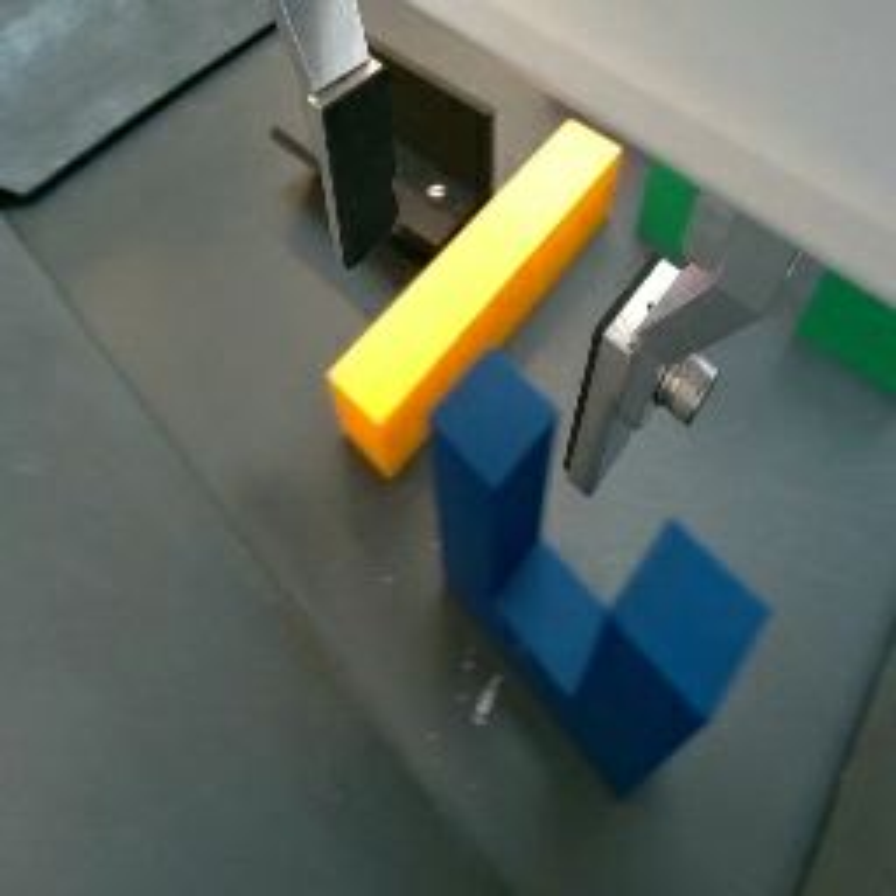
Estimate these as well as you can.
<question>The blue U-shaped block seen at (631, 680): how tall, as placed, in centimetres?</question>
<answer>I'd say 10.1 centimetres.</answer>
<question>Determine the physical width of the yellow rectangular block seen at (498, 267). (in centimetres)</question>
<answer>I'd put it at 5.5 centimetres.</answer>
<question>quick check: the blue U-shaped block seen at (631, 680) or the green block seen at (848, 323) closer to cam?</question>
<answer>Pretty sure it's the blue U-shaped block.</answer>
